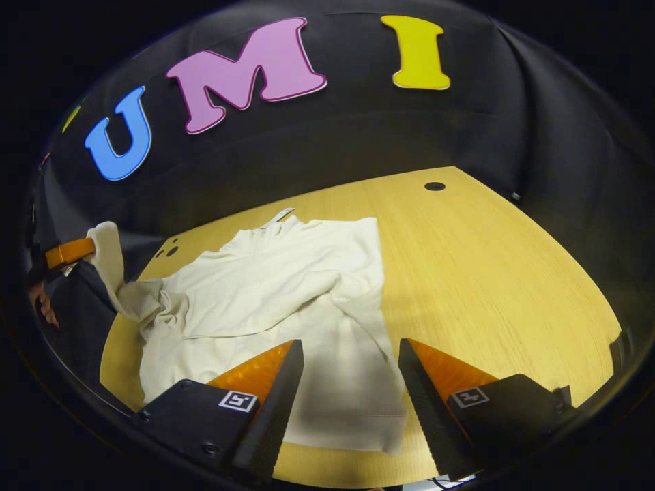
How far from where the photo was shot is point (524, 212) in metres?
0.496

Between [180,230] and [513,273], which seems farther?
[180,230]

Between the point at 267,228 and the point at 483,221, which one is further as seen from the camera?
the point at 267,228

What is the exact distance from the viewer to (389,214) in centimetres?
45.8

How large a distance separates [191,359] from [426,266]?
1.336ft

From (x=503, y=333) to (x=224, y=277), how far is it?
477 millimetres

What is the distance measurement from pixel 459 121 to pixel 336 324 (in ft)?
2.137

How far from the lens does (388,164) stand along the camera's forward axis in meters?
0.593

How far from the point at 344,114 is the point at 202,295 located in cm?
55.5

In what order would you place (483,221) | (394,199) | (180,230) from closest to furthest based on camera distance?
(483,221) → (394,199) → (180,230)

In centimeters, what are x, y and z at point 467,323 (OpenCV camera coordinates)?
(16.7, 10.7, 20.9)

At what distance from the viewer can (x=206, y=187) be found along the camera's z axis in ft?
1.924

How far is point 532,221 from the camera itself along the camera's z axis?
0.301m

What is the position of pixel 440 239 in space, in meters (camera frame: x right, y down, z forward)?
(0.197, -0.012, 0.348)

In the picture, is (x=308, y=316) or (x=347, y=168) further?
(x=347, y=168)

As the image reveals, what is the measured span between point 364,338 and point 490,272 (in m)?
0.214

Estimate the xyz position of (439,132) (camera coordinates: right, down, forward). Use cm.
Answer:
(30.5, -36.5, 48.2)

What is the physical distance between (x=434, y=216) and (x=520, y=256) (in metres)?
0.201

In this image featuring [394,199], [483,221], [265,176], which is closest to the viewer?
[483,221]

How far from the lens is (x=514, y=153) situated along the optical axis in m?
0.439

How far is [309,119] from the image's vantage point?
44.9cm

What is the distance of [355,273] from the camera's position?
0.307 metres

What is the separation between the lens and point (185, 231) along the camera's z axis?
72.9 cm
